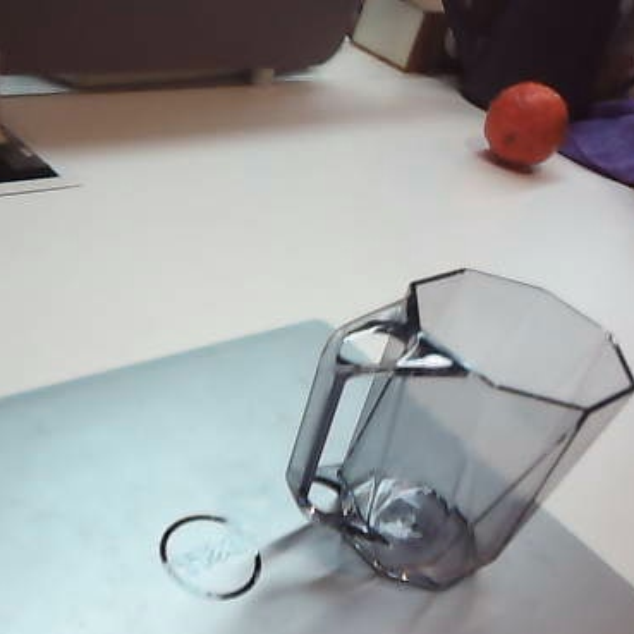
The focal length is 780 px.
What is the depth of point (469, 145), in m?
0.81
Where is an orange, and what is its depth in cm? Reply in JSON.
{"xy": [526, 115], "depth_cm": 74.1}
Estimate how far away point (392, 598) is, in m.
0.30
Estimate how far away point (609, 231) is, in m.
0.70
